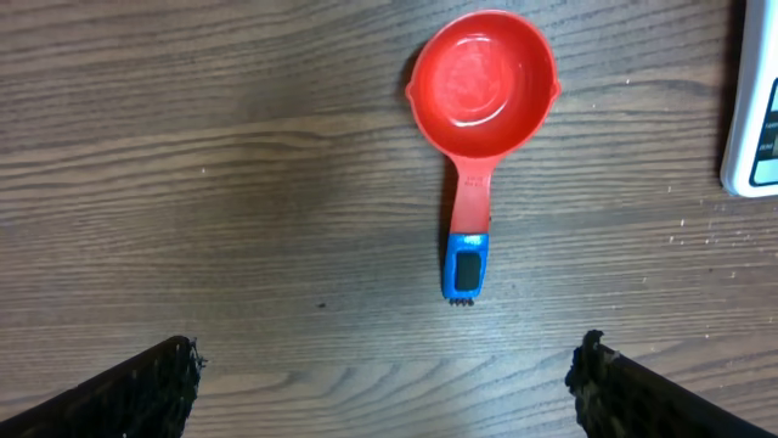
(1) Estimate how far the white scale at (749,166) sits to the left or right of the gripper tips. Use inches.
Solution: 7.0 inches to the right to line up with the white scale at (749,166).
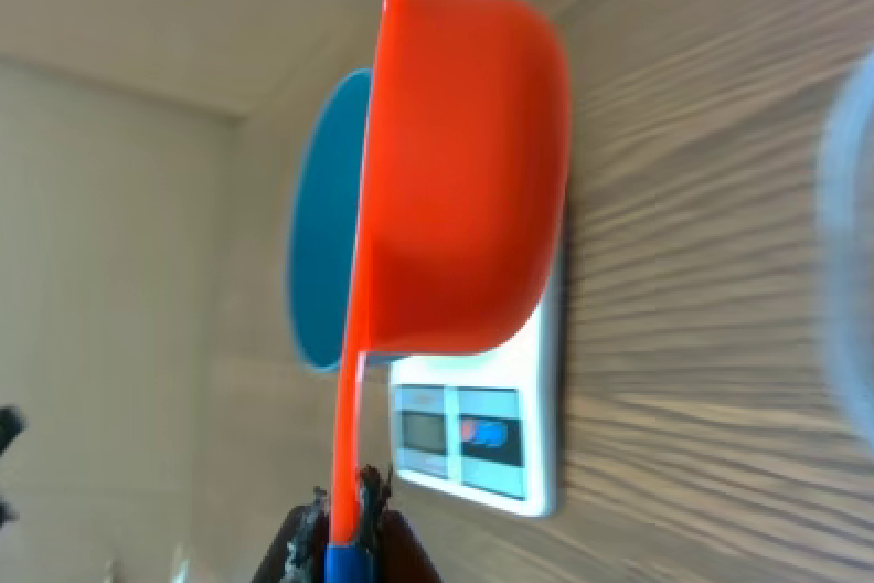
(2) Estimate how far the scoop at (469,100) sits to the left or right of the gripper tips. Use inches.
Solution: 0.6 inches to the right to line up with the scoop at (469,100).
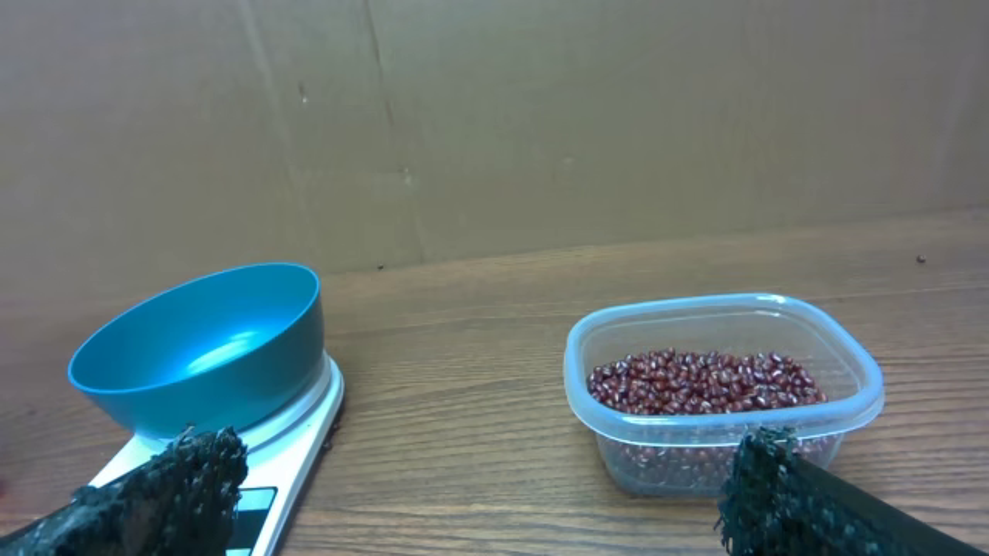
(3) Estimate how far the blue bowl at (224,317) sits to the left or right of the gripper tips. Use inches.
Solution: 9.1 inches to the left to line up with the blue bowl at (224,317).
